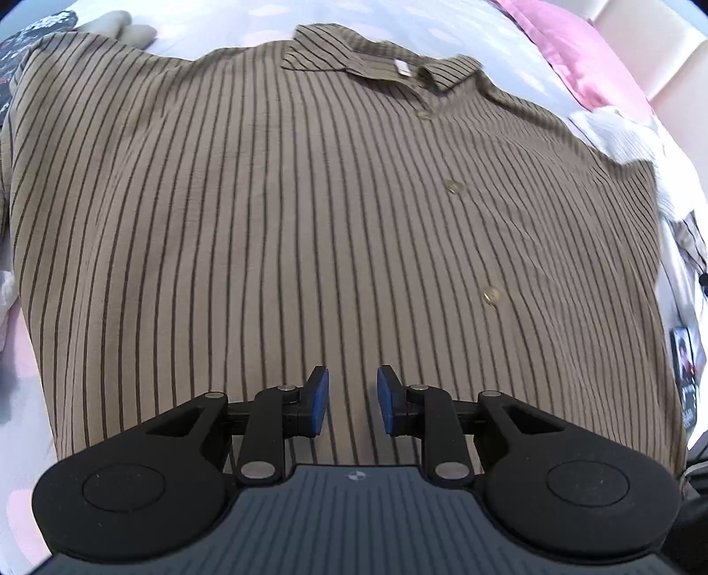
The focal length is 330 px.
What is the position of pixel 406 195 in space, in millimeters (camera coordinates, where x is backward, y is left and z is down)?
(-261, -40, -82)

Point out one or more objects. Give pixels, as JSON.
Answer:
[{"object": "phone", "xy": [684, 367]}]

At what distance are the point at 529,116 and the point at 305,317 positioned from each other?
45.9 centimetres

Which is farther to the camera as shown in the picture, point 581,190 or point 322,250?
point 581,190

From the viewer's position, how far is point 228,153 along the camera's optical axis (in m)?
0.237

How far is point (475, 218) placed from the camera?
275mm

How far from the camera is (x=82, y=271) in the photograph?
0.167 metres

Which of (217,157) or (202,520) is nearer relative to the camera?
(202,520)

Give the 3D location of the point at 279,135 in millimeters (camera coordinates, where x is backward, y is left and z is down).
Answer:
(-258, 69, -140)

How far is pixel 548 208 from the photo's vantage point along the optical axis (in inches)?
12.34

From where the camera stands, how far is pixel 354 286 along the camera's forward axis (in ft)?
0.712

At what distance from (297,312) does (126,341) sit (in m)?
0.110

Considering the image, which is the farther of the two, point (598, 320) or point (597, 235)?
point (597, 235)

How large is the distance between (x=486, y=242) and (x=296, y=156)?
0.176 metres

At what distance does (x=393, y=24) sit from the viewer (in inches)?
18.14

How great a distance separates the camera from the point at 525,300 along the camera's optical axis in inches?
9.87

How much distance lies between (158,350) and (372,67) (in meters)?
0.391

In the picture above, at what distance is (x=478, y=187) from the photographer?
0.295 m
